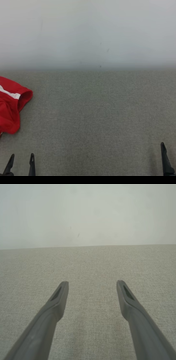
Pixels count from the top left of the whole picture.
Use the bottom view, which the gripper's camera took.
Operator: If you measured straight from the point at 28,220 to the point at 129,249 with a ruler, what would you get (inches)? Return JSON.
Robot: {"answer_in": 20.0}
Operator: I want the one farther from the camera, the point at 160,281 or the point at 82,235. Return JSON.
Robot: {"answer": "point at 82,235"}
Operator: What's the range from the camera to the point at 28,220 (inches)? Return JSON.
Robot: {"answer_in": 24.2}
